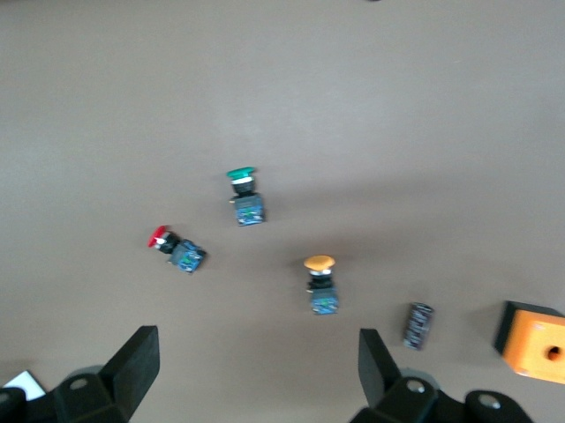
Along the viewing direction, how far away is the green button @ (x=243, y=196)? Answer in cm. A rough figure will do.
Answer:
48
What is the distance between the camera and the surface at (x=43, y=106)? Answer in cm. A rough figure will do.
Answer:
50
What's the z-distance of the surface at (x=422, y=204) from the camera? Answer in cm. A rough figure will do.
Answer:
48
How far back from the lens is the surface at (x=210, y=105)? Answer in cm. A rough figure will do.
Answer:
48
